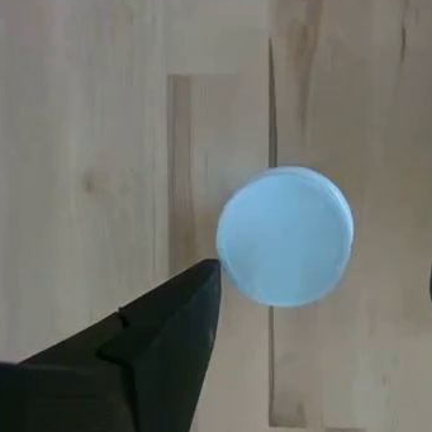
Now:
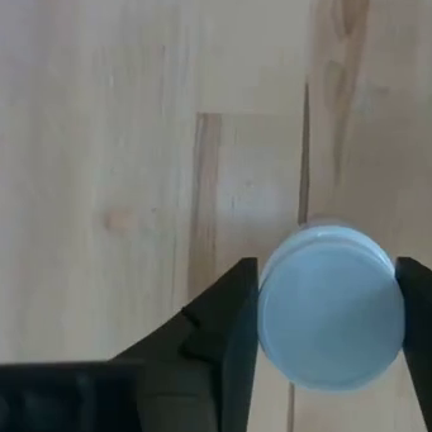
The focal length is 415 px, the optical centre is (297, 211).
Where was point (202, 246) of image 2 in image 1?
[179, 202]
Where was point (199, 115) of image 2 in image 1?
[169, 78]
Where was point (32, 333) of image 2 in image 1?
[25, 293]
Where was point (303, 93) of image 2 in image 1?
[267, 52]
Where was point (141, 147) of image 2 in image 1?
[116, 111]
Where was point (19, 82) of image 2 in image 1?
out of view
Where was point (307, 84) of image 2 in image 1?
[270, 43]
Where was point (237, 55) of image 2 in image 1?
[202, 18]
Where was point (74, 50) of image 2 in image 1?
[44, 19]
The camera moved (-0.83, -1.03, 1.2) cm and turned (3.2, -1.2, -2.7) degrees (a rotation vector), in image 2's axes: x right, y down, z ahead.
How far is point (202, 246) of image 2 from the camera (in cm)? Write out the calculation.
Match in image 1: (179, 202)
Lens distortion: small
Without the rotation = (179, 202) rotated by (-3.2, 1.2, 2.7) degrees = (188, 220)
Parallax in y = 220 - 246 = -26 px
Pixels from centre = 220 - 211 = 9 px
Depth = (focal length · move down - pixels from centre · move ahead) / parallax = (415 · (-1.03) - 9 · 1.2) / (-26) = (-427.45 - 10.8) / (-26) = -438.25 / (-26) = 16.9 cm
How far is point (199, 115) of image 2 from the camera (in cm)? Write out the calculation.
Match in image 1: (169, 78)
Lens distortion: small
Without the rotation = (169, 78) rotated by (-3.2, 1.2, 2.7) degrees = (186, 98)
Parallax in y = 98 - 115 = -17 px
Pixels from centre = 98 - 211 = -113 px
Depth = (focal length · move down - pixels from centre · move ahead) / parallax = (415 · (-1.03) - (-113) · 1.2) / (-17) = (-427.45 - (-135.6)) / (-17) = -291.85 / (-17) = 17.2 cm
